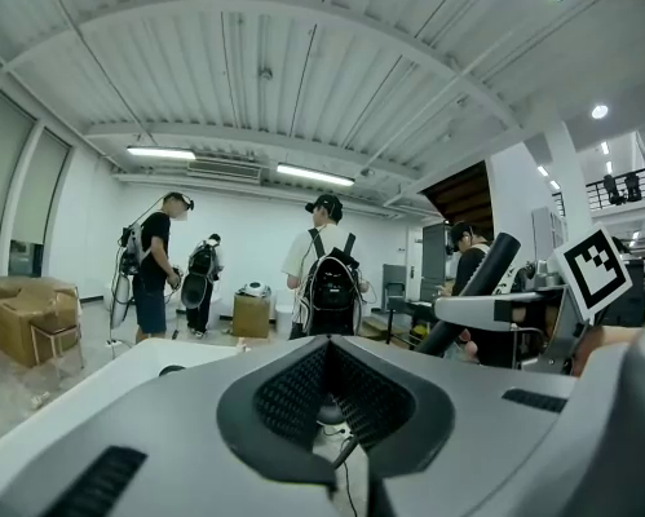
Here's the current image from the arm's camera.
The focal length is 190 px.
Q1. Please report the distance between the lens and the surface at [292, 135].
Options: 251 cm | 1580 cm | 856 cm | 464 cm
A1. 251 cm

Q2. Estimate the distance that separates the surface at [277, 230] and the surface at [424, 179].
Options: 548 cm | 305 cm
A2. 305 cm

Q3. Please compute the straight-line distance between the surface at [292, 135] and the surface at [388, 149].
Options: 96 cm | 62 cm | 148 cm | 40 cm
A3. 148 cm

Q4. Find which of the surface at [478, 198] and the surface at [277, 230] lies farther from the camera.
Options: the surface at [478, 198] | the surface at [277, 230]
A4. the surface at [277, 230]

